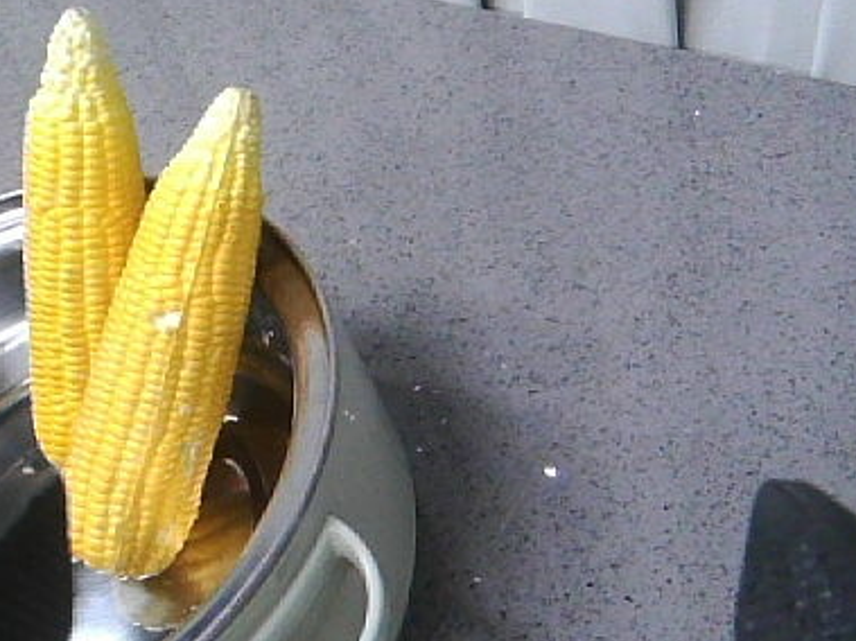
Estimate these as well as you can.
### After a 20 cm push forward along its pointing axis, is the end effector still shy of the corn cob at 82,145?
Yes.

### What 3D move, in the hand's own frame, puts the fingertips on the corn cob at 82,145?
11.4 cm to the left, then 2.5 cm down, then 28.1 cm forward.

